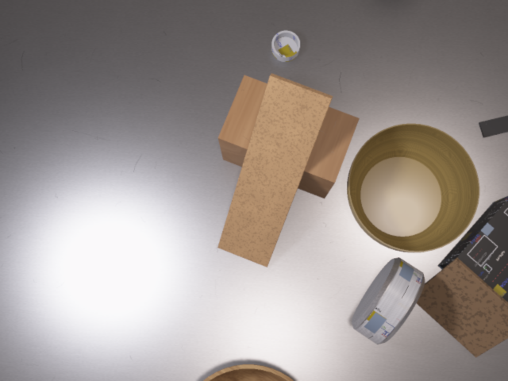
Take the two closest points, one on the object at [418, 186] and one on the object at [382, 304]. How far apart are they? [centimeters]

0.6

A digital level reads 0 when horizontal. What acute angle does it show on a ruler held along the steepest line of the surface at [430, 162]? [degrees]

51

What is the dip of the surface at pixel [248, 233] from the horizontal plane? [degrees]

47

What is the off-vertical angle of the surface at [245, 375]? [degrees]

38

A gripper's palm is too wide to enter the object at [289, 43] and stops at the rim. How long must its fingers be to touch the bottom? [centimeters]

1.2

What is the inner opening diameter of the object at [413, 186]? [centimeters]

12.9

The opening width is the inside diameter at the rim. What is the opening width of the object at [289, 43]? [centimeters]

2.7

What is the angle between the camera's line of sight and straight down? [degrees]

10

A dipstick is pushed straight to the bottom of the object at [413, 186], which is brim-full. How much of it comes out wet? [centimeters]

5.7

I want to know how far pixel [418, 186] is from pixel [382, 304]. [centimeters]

15.9

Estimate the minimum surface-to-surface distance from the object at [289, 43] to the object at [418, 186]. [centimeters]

13.5

